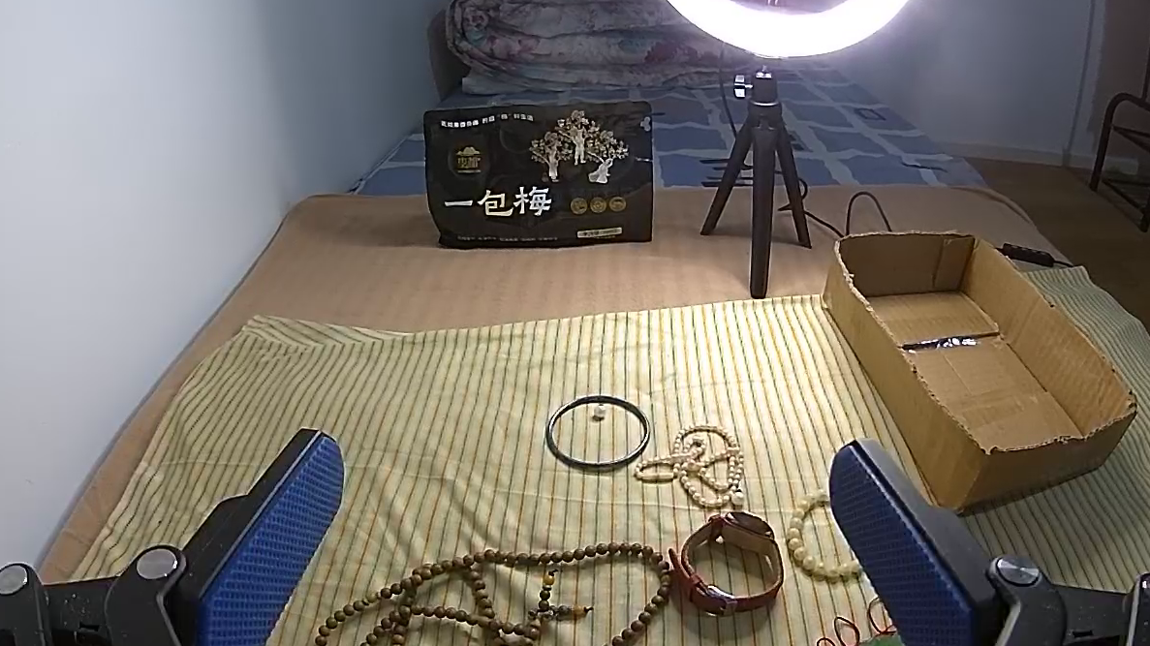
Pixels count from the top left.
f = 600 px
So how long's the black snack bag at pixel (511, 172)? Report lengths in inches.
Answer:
around 9.2 inches
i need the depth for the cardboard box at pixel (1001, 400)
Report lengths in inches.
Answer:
around 14.6 inches
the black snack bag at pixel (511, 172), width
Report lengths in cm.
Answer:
around 14.7 centimetres
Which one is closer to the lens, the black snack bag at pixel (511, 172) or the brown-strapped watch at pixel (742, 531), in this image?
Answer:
the brown-strapped watch
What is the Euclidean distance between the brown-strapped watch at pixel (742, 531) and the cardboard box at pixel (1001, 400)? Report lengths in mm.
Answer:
around 251 millimetres
